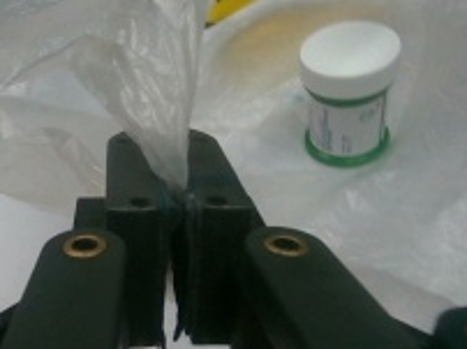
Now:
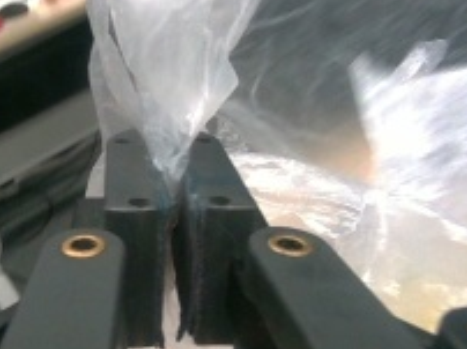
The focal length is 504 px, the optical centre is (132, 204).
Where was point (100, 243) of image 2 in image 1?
on the gripper
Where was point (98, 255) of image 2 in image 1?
on the gripper
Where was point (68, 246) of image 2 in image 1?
on the gripper
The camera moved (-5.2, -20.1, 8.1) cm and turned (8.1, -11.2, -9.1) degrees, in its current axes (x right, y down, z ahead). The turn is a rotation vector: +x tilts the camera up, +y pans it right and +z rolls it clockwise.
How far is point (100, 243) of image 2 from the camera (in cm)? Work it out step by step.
Match in image 1: it moves with the camera, so can't triangulate
Estimated depth ≈ 8.2 cm
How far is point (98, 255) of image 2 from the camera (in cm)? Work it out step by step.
Match in image 1: it moves with the camera, so can't triangulate
Estimated depth ≈ 8.1 cm
